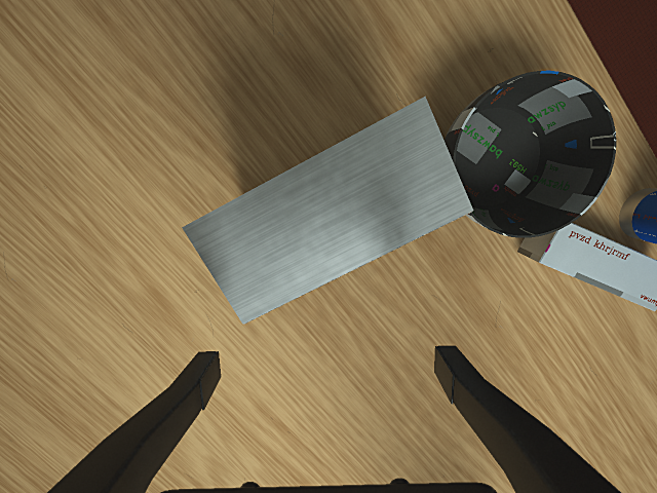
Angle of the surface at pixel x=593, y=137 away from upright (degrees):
4
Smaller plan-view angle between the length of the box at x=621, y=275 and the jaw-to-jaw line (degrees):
24
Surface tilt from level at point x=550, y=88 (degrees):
83
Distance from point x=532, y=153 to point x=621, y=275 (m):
0.131
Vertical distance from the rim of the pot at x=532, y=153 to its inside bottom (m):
0.067
